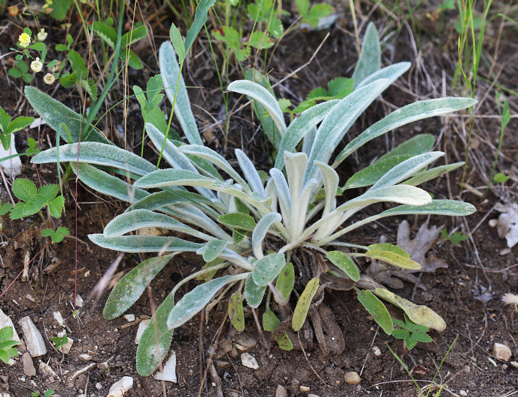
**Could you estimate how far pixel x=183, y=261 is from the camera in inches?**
Close to 18.6 inches.

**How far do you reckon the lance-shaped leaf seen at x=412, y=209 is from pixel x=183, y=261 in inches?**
Roughly 6.7 inches in a straight line.

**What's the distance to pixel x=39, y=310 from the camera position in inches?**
Roughly 16.6 inches from the viewpoint.

